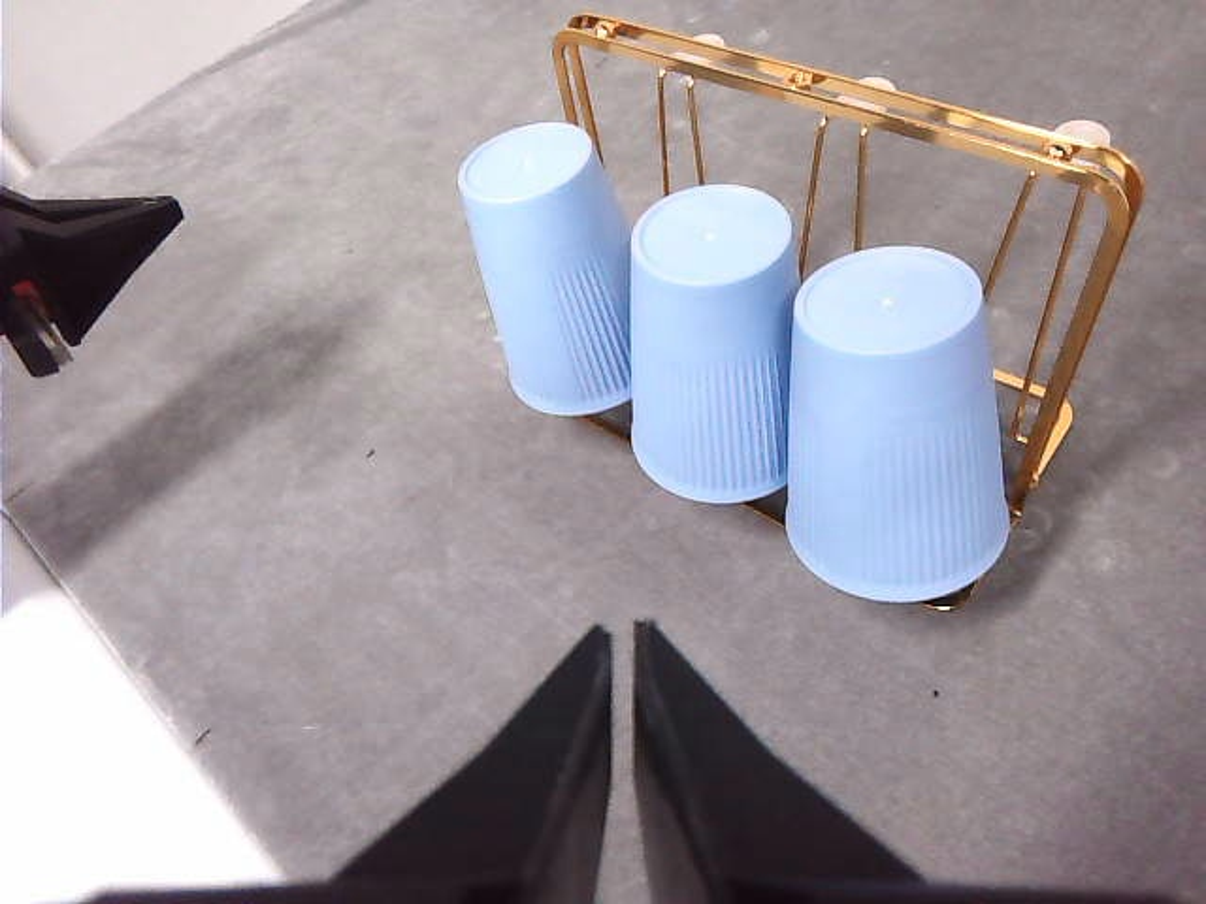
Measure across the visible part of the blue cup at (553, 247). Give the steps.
Real span ≈ 12.2 cm
Opposite edges: (522, 126), (596, 411)
Span in the image = √((596 − 522)² + (411 − 126)²) = 294 px
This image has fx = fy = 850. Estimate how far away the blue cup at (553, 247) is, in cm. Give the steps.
Depth = focal length × real span ÷ span in the image = 850 × 12.2 ÷ 294 = 35.3 cm
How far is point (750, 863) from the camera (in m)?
0.07
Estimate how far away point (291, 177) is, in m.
0.64
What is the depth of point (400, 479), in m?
0.45
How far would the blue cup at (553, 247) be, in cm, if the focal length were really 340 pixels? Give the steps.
Depth = focal length × real span ÷ span in the image = 340 × 12.2 ÷ 294 = 14.1 cm
